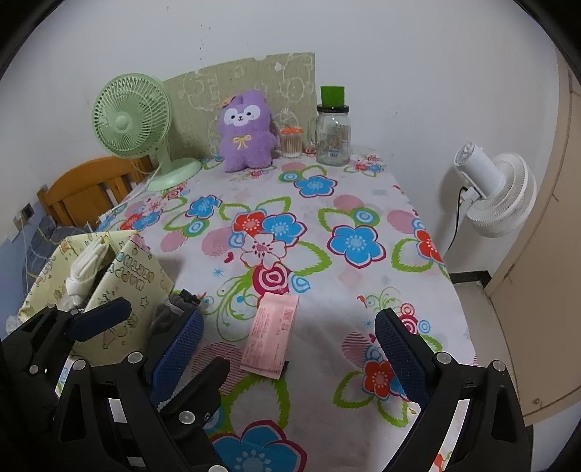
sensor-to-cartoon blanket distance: can't see any cartoon blanket
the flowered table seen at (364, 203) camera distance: 14 inches
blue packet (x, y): blue packet not visible
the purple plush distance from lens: 18 inches
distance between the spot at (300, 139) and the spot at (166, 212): 14 inches
